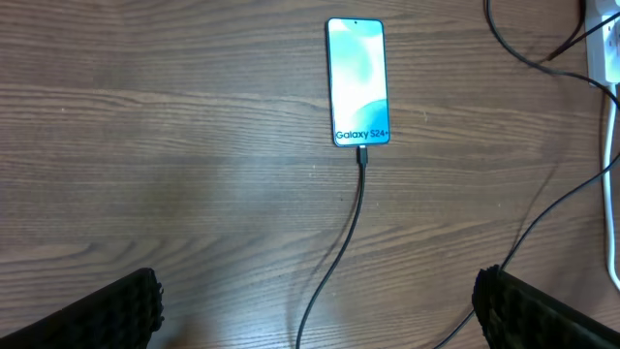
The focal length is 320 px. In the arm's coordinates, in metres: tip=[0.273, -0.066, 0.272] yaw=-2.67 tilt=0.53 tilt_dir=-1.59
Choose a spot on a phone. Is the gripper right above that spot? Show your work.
Phone: at (356, 42)
Spot straight below the gripper: (244, 203)
Offset right in the picture ≈ 0.133 m
Offset up in the picture ≈ 0.201 m
Picture right, in the arm's axes = (cos(yaw), sin(yaw)) = (cos(-2.67), sin(-2.67)) = (-0.891, -0.454)
Picture up, in the arm's axes = (-sin(yaw), cos(yaw)) = (0.454, -0.891)
Move = offset right * picture right + offset up * picture up = 0.133 * (-0.891, -0.454) + 0.201 * (0.454, -0.891) = (-0.027, -0.239) m
New position = tip + move = (0.273, -0.066) + (-0.027, -0.239) = (0.246, -0.305) m
Length of the move = sqrt((-0.027)^2 + (-0.239)^2) = 0.241 m
Lined up (within 0.02 m)? 0.241 >= 0.02, so no
